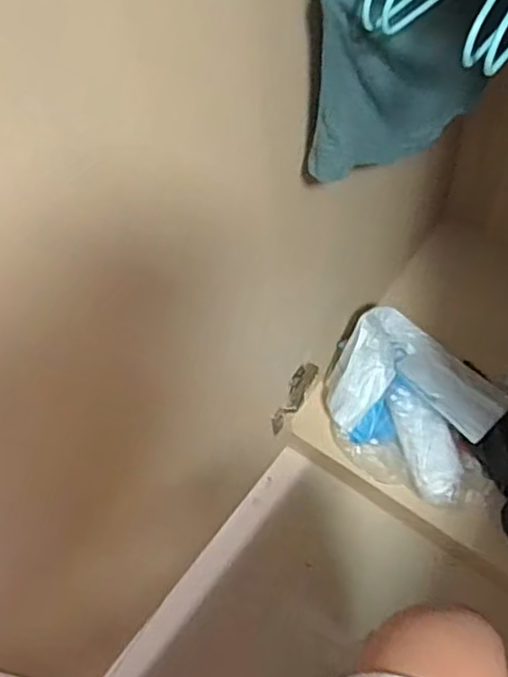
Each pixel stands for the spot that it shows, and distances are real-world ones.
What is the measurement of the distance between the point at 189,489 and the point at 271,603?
27.6 cm

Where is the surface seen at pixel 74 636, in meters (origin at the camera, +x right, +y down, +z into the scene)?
(-0.189, 0.311, 0.737)

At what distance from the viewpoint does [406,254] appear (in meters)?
1.123

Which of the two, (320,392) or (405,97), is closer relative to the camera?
(405,97)

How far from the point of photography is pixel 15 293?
17.43 inches

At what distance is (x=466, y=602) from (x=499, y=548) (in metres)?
0.106

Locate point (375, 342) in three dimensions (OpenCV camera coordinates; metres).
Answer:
(0.172, 0.004, 0.940)

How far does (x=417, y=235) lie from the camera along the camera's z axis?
1.117 m

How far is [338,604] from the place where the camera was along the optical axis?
0.963m

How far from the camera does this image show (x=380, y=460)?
0.964 meters

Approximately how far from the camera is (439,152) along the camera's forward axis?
39.55 inches

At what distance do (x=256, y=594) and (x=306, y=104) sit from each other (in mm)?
704

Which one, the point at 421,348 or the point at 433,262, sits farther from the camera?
the point at 433,262

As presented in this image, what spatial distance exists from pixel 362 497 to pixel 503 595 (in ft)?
0.716

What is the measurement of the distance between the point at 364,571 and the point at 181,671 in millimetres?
281

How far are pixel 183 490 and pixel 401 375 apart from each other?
1.218 ft

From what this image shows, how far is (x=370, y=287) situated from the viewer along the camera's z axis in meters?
1.066

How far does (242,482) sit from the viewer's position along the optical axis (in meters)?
0.927

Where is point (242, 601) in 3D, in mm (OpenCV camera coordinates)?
(-16, 367, 979)

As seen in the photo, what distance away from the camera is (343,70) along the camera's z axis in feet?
1.646

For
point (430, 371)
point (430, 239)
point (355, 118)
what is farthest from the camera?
point (430, 239)

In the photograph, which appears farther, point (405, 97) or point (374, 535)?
point (374, 535)

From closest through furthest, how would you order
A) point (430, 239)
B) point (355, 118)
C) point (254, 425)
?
point (355, 118)
point (254, 425)
point (430, 239)
